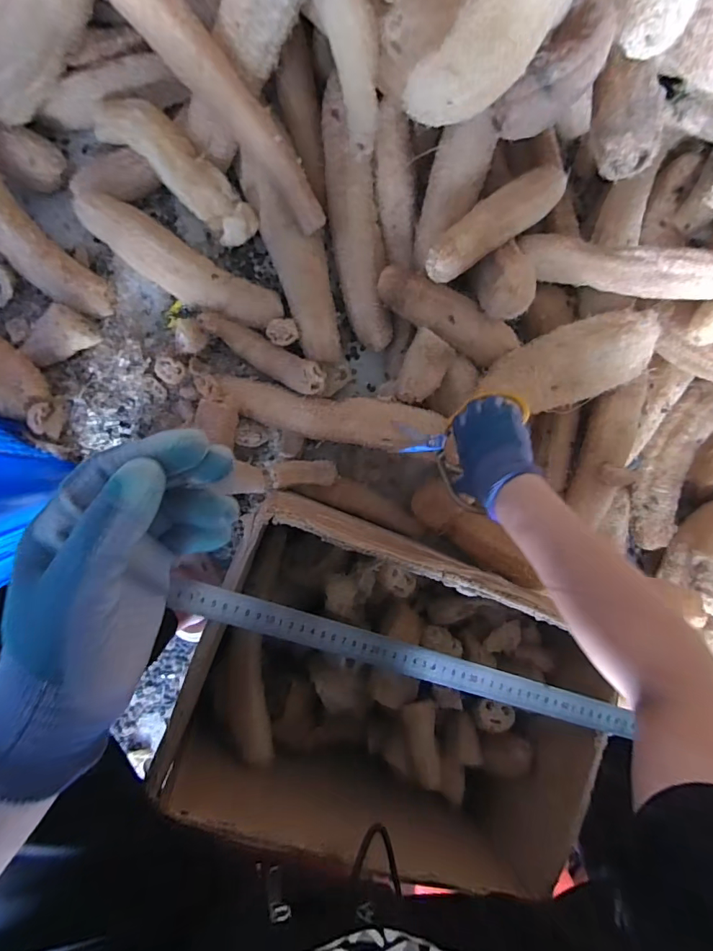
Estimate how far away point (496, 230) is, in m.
0.568
